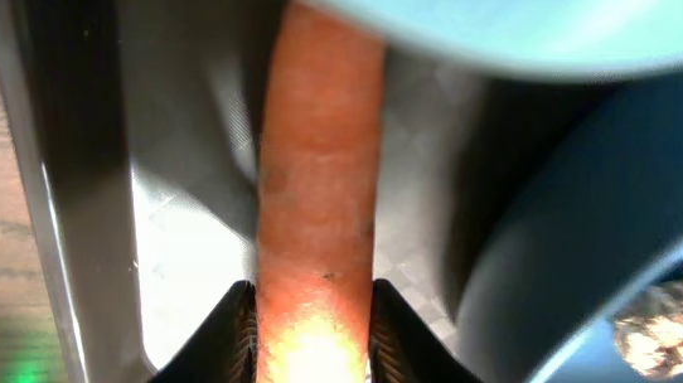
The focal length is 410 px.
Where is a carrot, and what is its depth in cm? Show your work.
Location: (319, 158)
Opposite edges: (260, 191), (374, 197)
Size in pixels = √((374 − 260)² + (197 − 191)²) = 114 px
Physical size ≈ 2.2 cm
Depth = focal length × physical size / size in pixels = 410 × 2.2 / 114 = 7.9 cm
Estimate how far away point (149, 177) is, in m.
0.09
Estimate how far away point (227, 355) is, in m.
0.07
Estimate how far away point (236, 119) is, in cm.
8.8
